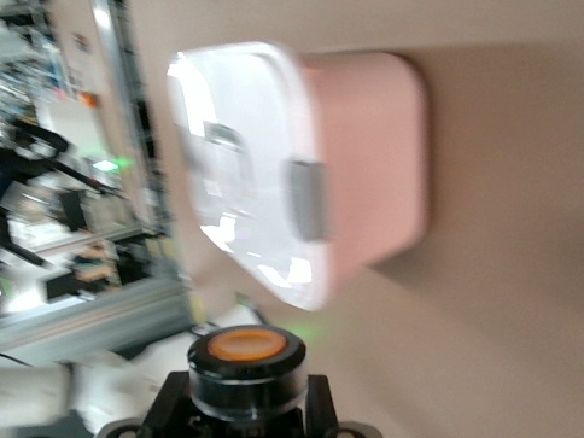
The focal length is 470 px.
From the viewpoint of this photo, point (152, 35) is 1199 mm away.
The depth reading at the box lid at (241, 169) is 462 mm.
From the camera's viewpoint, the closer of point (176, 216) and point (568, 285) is point (568, 285).
